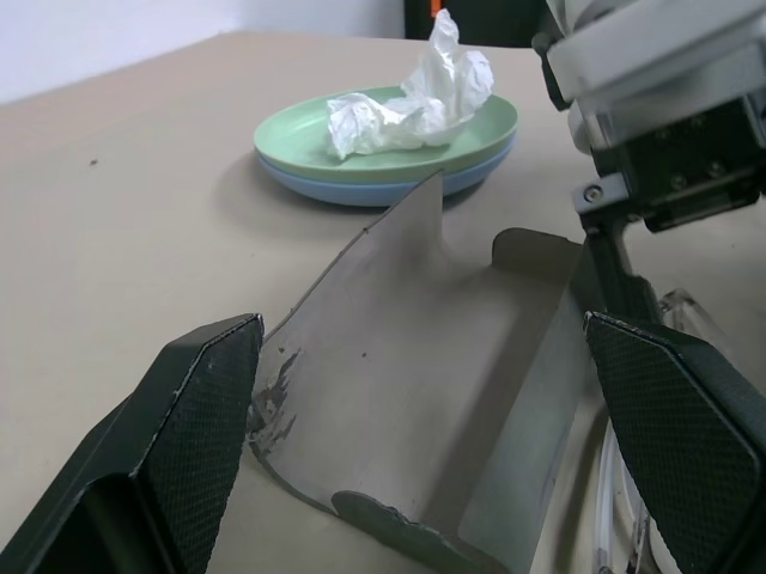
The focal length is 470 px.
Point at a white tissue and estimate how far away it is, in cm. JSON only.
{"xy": [450, 84], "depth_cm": 29.8}
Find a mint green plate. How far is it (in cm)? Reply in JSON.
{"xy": [291, 138], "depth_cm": 33.9}
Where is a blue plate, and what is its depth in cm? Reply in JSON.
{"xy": [344, 194], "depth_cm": 26.7}
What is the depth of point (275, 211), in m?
0.295
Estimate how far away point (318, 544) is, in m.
0.136
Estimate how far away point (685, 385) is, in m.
0.067
